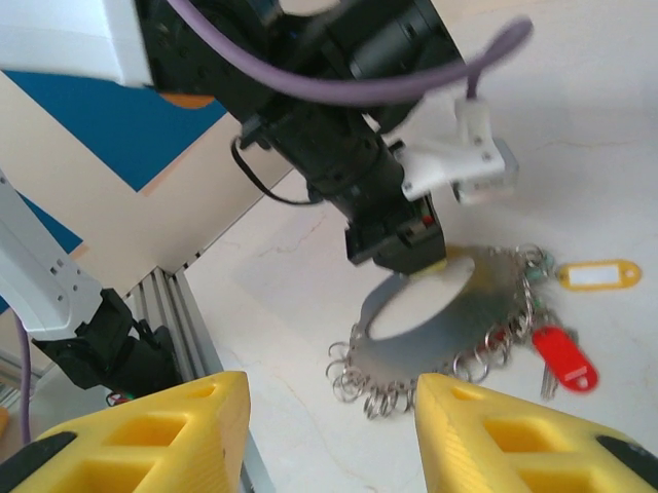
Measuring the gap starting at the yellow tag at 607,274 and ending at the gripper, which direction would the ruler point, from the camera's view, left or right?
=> left
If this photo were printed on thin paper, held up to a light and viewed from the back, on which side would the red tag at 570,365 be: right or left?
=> left
